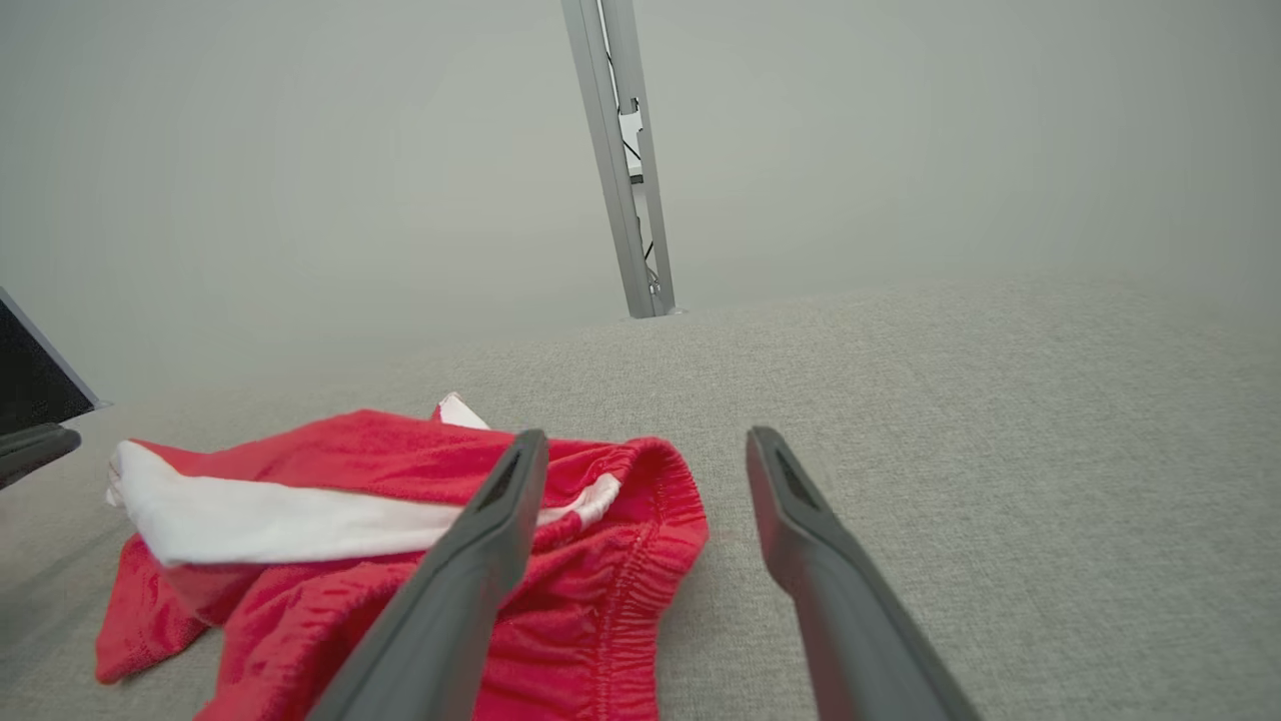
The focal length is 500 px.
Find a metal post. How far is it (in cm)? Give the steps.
Position in the image: (619, 159)
Edges: (595, 160), (654, 151)
Size in pixels = √((654 − 595)² + (160 − 151)²) = 60 px
Actual size ≈ 7.1 cm
Distance from the camera = focal length × actual size / size in pixels = 500 × 7.1 / 60 = 59.2 cm
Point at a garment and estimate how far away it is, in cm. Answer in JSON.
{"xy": [350, 520], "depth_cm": 15.4}
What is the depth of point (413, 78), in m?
0.560
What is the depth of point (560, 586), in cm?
13.0
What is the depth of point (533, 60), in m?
0.545
